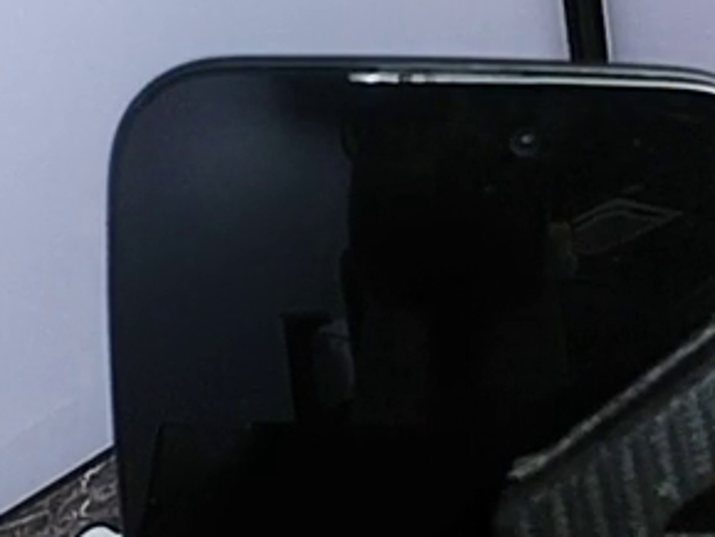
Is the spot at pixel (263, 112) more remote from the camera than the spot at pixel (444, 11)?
nope

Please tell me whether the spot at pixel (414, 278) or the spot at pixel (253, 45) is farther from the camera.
the spot at pixel (253, 45)

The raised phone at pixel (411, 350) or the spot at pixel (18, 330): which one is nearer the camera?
the raised phone at pixel (411, 350)

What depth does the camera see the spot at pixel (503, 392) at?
85 mm

